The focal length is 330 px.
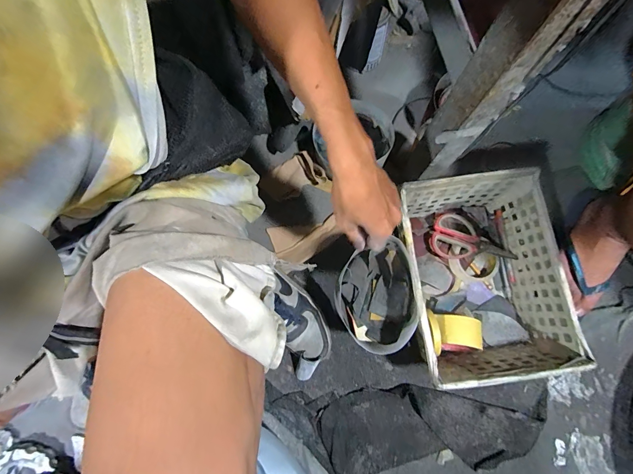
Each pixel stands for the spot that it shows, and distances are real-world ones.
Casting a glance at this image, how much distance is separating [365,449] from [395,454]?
5.3cm

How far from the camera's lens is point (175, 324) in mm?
255

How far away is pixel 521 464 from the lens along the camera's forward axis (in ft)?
1.91

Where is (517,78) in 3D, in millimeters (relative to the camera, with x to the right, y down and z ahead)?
(211, -166, 343)

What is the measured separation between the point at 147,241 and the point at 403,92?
0.69 meters

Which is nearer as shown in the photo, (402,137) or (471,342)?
(471,342)

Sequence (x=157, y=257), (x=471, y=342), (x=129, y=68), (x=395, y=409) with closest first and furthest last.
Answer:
1. (x=129, y=68)
2. (x=157, y=257)
3. (x=471, y=342)
4. (x=395, y=409)

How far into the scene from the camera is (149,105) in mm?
213

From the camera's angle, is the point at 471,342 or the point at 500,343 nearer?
the point at 471,342

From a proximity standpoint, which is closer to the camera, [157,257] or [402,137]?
[157,257]

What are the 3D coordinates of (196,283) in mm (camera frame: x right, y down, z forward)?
(-101, 39, 276)

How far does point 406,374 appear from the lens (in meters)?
0.62

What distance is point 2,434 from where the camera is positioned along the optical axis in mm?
615

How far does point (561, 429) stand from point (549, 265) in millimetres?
308

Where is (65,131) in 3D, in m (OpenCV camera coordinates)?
(-0.169, -0.071, 0.220)

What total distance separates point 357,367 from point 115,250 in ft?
1.60

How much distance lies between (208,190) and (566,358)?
0.57 metres

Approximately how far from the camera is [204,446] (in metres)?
0.22

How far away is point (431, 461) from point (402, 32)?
3.053 feet

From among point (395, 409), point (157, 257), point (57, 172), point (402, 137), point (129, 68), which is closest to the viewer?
point (129, 68)

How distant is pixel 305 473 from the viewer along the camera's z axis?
58.4cm

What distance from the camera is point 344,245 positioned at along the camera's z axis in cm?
68.0

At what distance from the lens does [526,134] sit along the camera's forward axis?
0.75 metres
